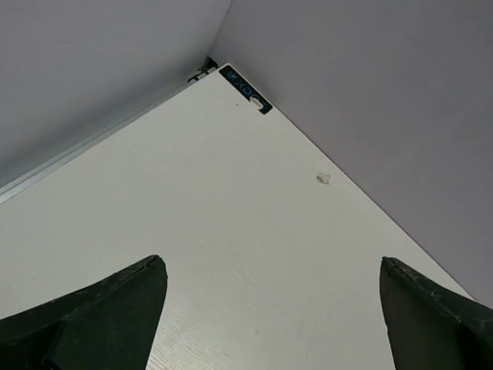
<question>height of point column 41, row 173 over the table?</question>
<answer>approx. 0 mm</answer>
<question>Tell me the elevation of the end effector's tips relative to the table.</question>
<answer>approx. 343 mm</answer>
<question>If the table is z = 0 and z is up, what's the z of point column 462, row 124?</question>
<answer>approx. 218 mm</answer>
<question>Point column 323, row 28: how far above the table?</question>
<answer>approx. 172 mm</answer>
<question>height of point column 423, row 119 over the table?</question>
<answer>approx. 182 mm</answer>
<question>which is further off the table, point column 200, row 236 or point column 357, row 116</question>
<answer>point column 357, row 116</answer>
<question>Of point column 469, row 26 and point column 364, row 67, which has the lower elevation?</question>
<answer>point column 364, row 67</answer>
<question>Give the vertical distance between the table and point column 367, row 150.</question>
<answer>approx. 70 mm</answer>
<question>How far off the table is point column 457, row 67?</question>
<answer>approx. 267 mm</answer>
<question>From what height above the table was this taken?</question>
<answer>approx. 468 mm</answer>
